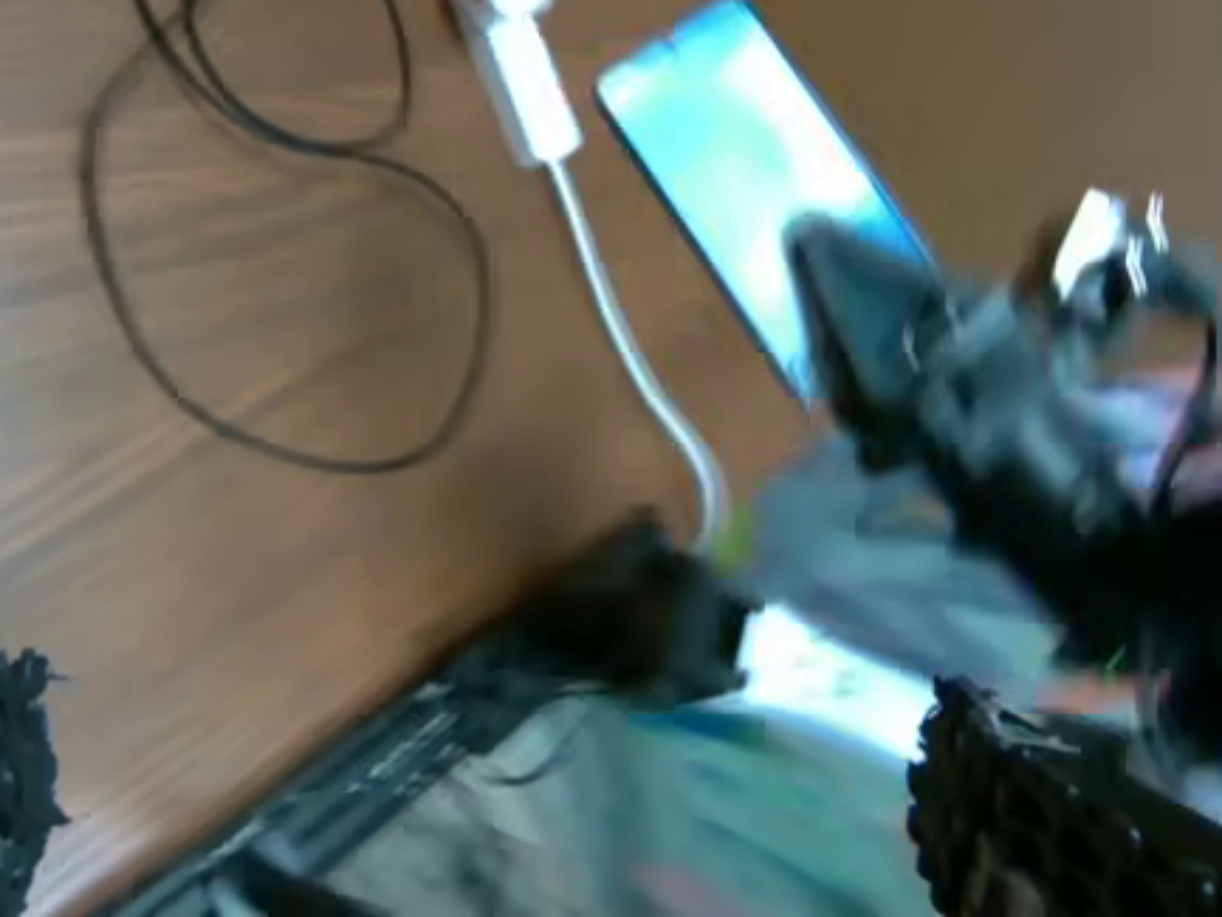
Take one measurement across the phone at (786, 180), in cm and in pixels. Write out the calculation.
Real size ≈ 7.7 cm
Edges: (695, 247), (846, 138)
Size in the image = √((846 - 695)² + (247 - 138)²) = 186 px
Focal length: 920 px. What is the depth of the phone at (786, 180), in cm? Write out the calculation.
Distance from the camera = focal length × real size / size in the image = 920 × 7.7 / 186 = 38.1 cm
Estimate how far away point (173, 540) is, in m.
0.494
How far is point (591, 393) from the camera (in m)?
0.724
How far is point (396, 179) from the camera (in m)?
0.634
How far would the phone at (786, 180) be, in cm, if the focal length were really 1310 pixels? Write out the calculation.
Distance from the camera = focal length × real size / size in the image = 1310 × 7.7 / 186 = 54.2 cm
